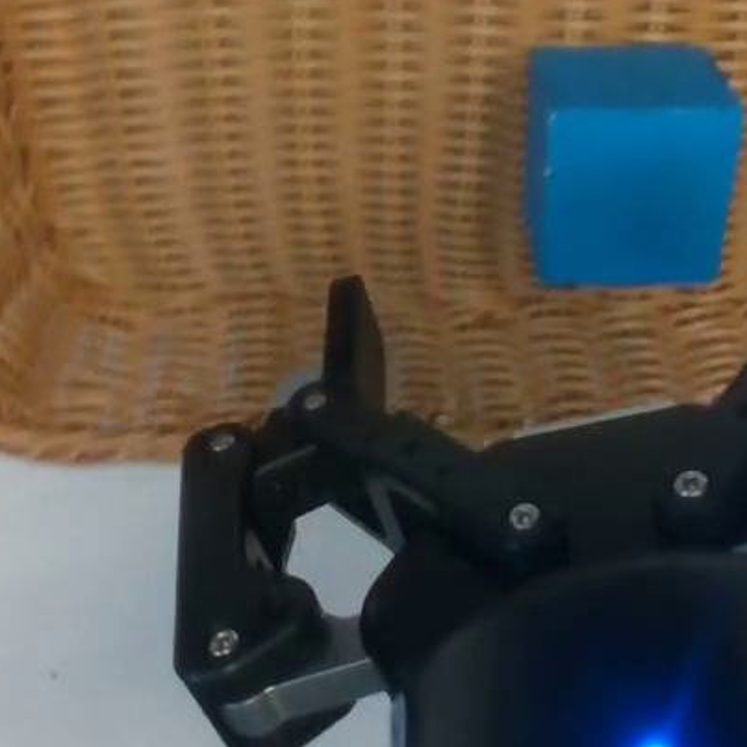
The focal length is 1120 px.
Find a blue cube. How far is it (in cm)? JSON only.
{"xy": [633, 125], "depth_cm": 28.1}
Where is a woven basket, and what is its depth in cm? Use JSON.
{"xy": [117, 156], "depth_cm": 33.9}
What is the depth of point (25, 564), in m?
0.450
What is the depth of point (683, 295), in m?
0.371
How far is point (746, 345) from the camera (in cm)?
36.6
